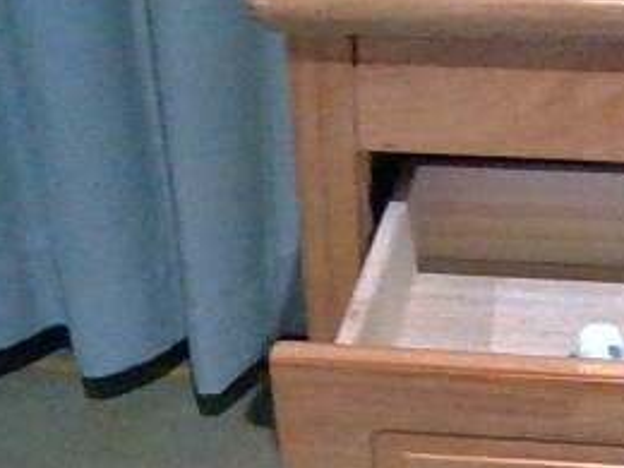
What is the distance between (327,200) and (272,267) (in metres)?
0.428

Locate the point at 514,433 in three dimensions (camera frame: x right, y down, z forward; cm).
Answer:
(7.7, 7.6, 35.6)

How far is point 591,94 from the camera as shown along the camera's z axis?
0.493m

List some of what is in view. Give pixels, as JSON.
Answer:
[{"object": "medicine bottle", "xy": [603, 342]}]

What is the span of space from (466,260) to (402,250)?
104 millimetres

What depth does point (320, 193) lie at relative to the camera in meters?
0.545

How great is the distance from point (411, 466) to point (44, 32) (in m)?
0.626

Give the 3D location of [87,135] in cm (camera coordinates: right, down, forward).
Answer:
(-19.5, -8.4, 92.2)

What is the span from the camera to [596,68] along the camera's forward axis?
1.599 ft

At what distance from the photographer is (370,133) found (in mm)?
532

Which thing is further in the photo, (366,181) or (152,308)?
(152,308)

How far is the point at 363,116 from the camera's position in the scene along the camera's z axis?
528 millimetres

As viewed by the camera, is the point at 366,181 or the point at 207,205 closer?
the point at 366,181

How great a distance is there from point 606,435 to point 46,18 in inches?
26.46

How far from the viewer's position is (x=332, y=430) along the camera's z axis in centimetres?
37.5

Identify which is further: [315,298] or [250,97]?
[250,97]

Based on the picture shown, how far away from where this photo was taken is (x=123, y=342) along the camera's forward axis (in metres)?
1.008

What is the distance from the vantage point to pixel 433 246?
2.087 ft
